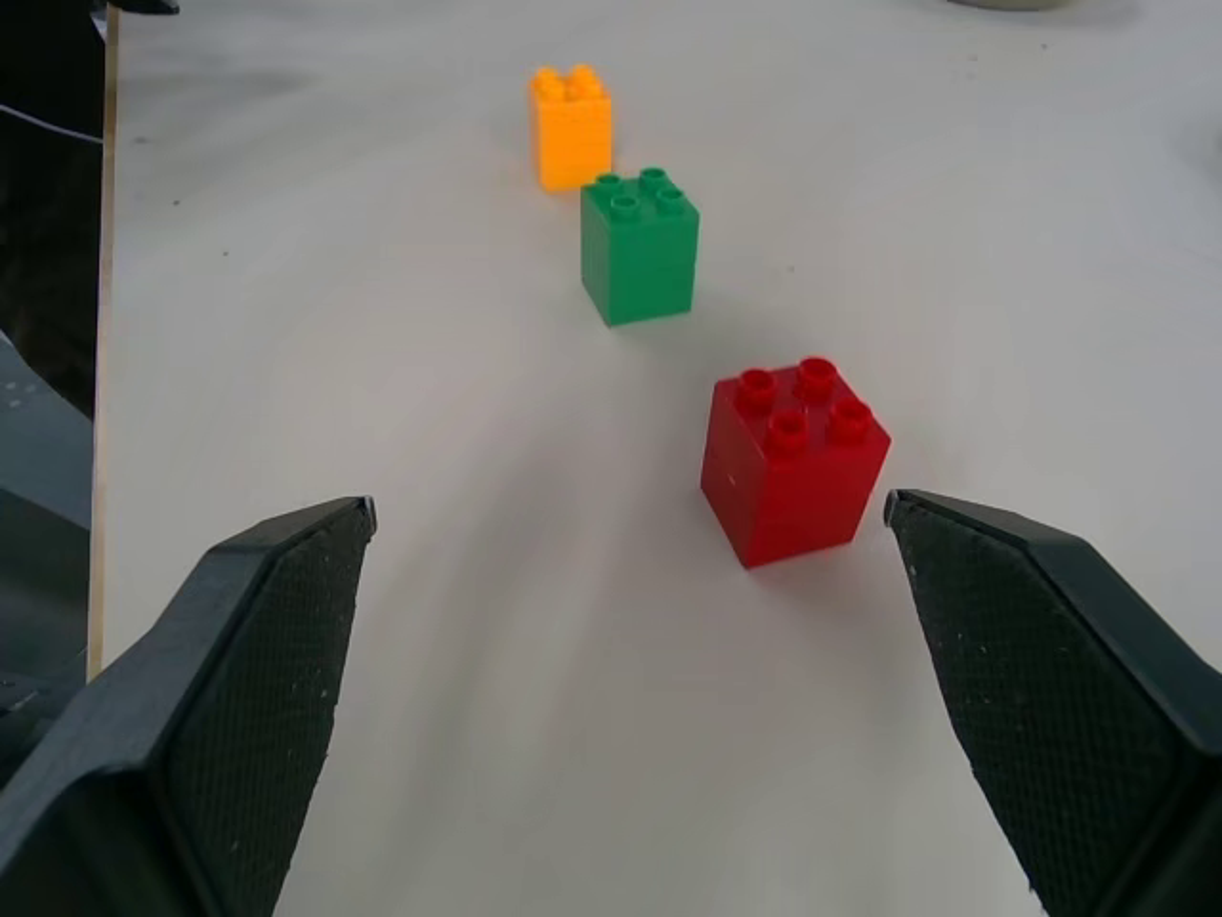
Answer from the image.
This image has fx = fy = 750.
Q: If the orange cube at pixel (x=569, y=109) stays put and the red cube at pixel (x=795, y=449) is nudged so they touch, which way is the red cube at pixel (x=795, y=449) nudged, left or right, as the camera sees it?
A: left
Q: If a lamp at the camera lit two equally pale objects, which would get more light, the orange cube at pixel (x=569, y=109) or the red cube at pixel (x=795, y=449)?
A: the red cube
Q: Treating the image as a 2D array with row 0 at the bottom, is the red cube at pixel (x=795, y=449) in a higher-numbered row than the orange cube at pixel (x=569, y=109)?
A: no
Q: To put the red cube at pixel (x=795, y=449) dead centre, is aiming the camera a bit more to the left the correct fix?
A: no
